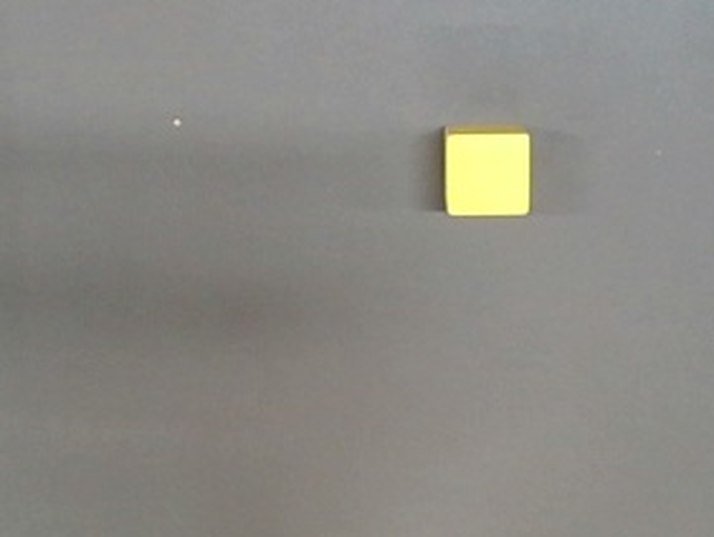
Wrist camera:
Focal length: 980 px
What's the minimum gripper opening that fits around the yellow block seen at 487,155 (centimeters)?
About 5.0 centimeters.
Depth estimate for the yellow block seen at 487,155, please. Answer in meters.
Around 0.590 meters.
